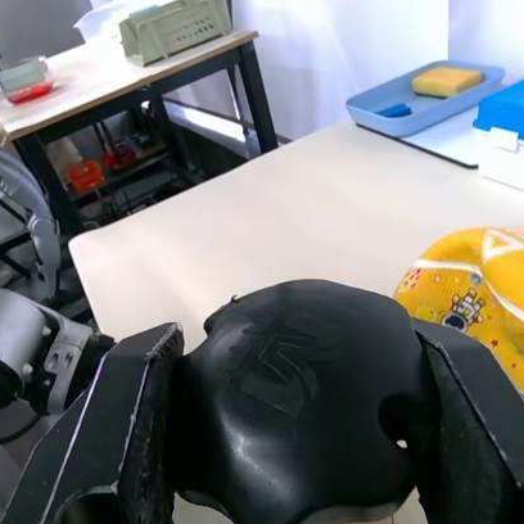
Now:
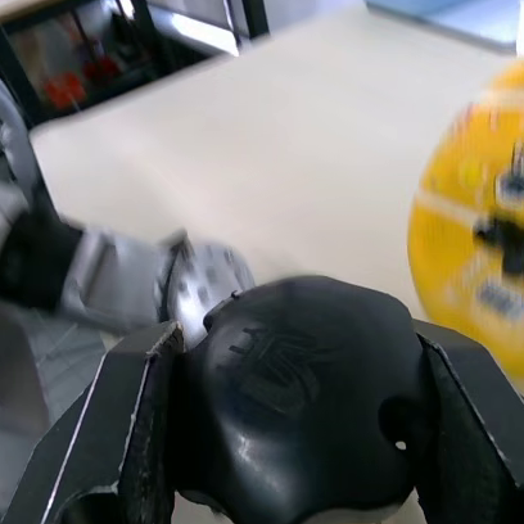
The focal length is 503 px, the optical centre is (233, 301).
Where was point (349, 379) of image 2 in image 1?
on the gripper
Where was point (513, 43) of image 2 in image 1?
[475, 165]
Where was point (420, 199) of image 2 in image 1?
hidden
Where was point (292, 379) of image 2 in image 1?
on the gripper
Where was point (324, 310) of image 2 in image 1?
on the gripper
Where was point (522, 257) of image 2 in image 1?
hidden
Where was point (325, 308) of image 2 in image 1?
on the gripper
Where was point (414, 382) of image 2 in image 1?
on the gripper
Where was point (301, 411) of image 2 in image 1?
on the gripper
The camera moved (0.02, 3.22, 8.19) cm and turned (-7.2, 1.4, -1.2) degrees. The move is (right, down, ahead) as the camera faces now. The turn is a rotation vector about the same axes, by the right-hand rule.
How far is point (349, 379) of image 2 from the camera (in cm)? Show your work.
Same point in image 1: it moves with the camera, so can't triangulate
Depth by eye ~ 7.3 cm
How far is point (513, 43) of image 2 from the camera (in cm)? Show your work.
Same point in image 1: (475, 165)
Lens distortion: small
With the camera's turn undone = (475, 165) rotated by (7.2, -1.4, 1.2) degrees = (473, 102)
Parallax in y = 102 - 43 = 59 px
Pixels from centre = 102 - 301 = -199 px
Depth = (focal length * move down - pixels from centre * move ahead) / parallax = (503 * 3.22 - (-199) * 8.19) / 59 = (1619.66 - (-1629.81)) / 59 = 3249.47 / 59 = 55.1 cm
